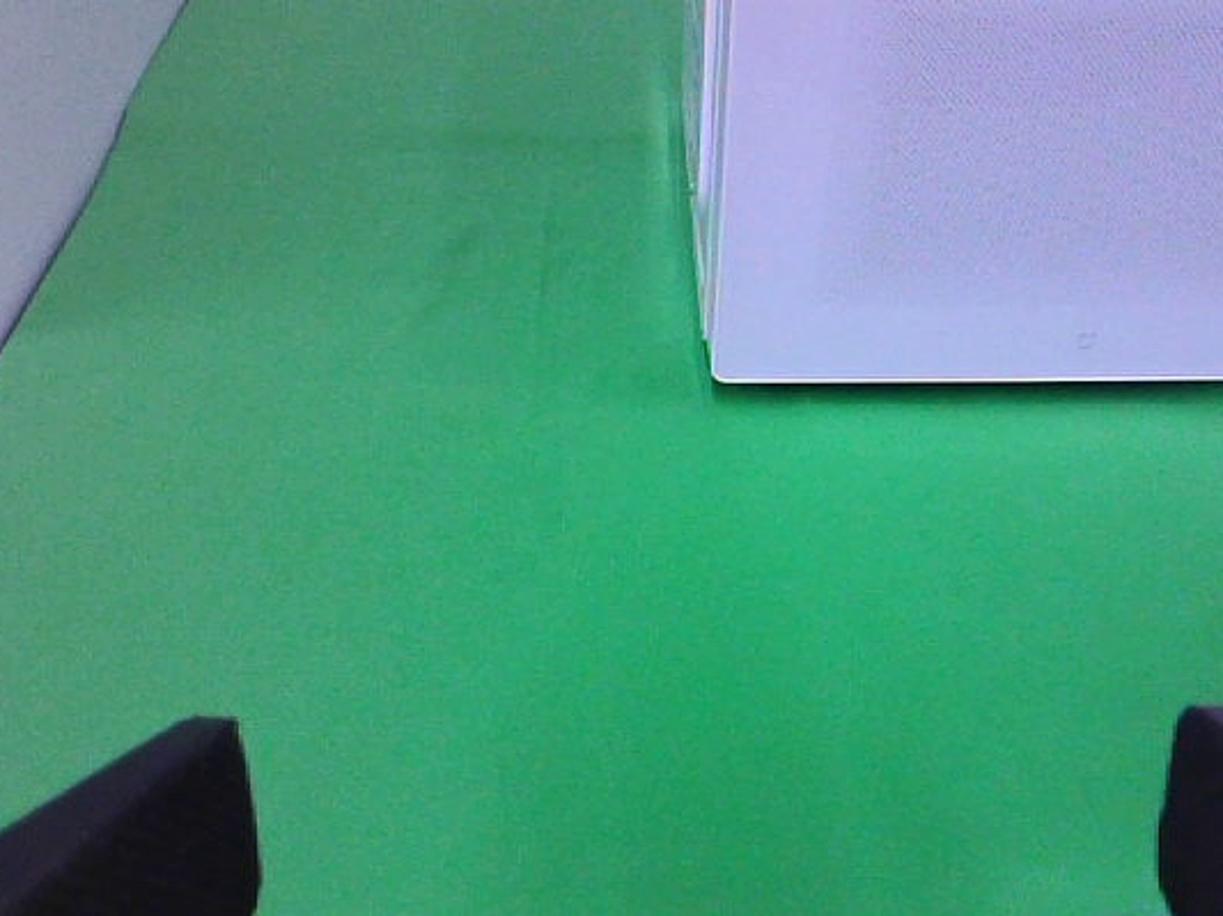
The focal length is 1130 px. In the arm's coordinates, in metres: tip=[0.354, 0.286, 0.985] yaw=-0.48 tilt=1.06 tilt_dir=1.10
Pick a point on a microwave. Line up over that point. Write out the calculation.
Microwave: pixel (1088, 182)
Going straight down, the gripper lands: below the picture
Error right in the picture ≈ 0.156 m
Error up in the picture ≈ 0.347 m
Picture right, in the arm's axes = (cos(yaw), sin(yaw)) = (cos(-0.48), sin(-0.48)) = (0.887, -0.462)
Picture up, in the arm's axes = (-sin(yaw), cos(yaw)) = (0.462, 0.887)
Move = error right × picture right + error up × picture up = 0.156 × (0.887, -0.462) + 0.347 × (0.462, 0.887) = (0.299, 0.236) m
New position = tip + move = (0.354, 0.286) + (0.299, 0.236) = (0.653, 0.522) m
Length of the move = √(0.299² + 0.236²) = 0.381 m
Lined up before moving (within 0.02 m)? 0.381 ≥ 0.02, so no
